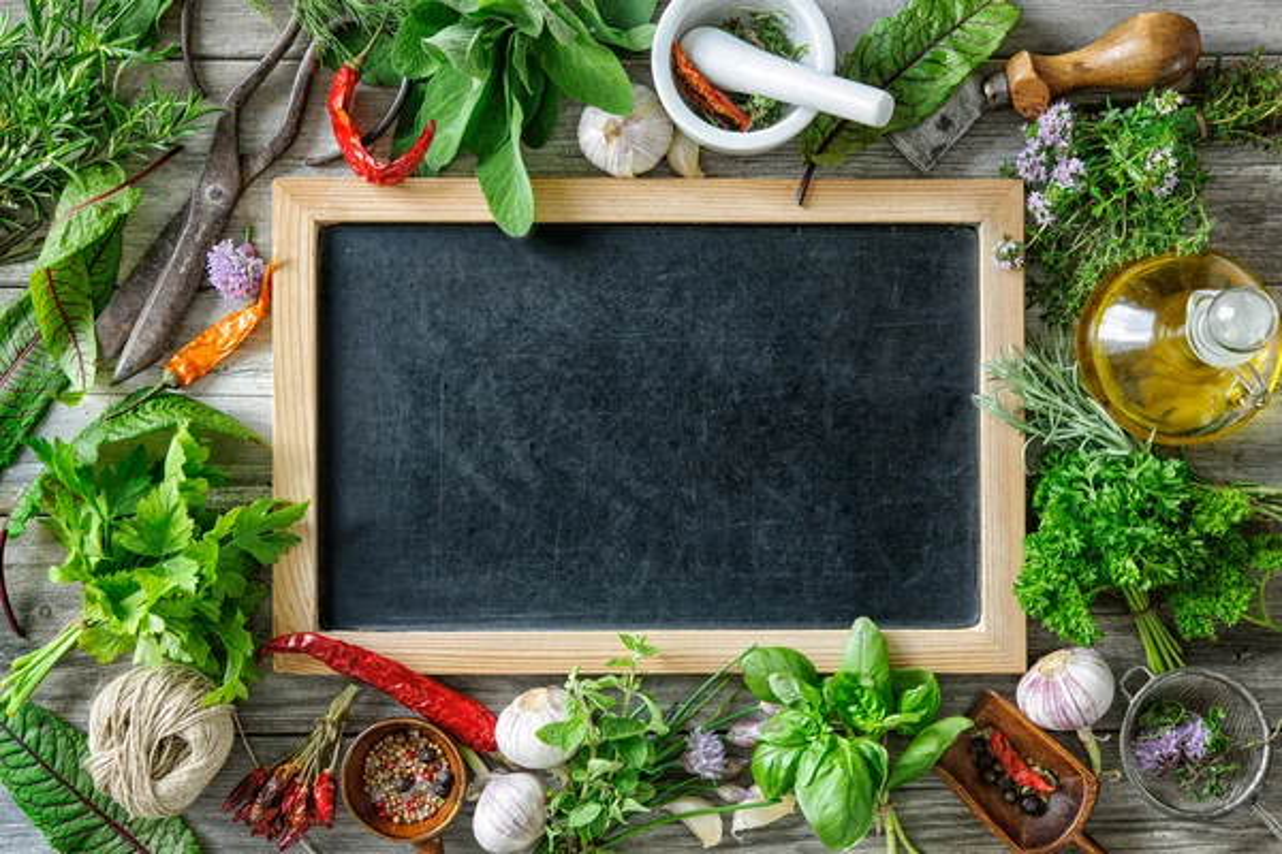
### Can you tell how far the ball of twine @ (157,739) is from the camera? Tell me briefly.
About 89.5cm.

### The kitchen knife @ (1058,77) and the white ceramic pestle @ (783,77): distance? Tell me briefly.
About 16.2cm apart.

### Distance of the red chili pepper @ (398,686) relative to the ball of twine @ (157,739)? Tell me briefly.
12.7cm or so.

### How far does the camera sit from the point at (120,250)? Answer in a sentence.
It's roughly 95.2cm from the lens.

